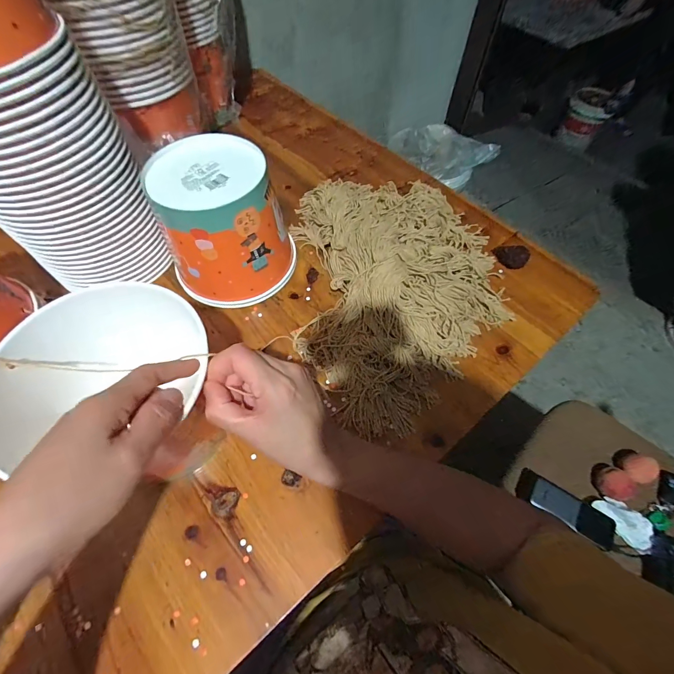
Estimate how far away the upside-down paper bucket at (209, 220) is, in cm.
42.0
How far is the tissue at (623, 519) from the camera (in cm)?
55.7
